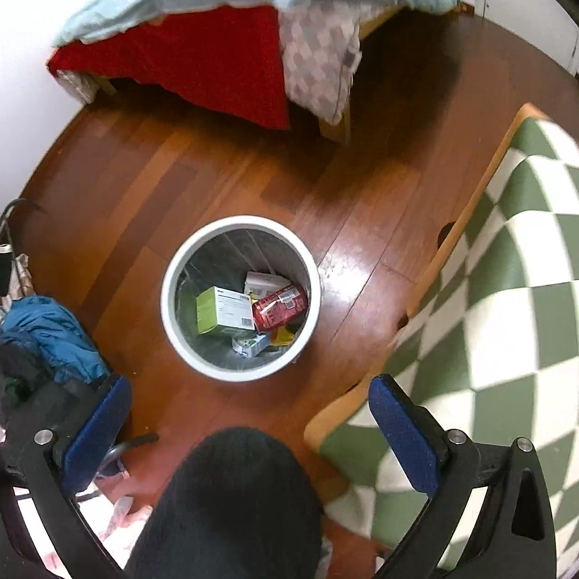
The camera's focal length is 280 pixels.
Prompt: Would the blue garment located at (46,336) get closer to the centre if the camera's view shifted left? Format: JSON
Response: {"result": "yes"}

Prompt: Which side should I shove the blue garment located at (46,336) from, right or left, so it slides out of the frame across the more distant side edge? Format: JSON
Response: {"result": "left"}

